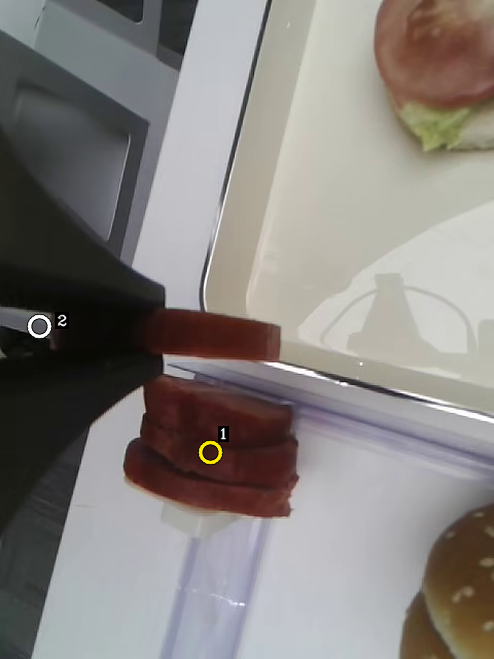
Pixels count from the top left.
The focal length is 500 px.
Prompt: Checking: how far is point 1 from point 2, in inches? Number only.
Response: 13.4

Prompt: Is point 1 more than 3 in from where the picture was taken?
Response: yep

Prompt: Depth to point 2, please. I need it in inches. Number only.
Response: 17.8

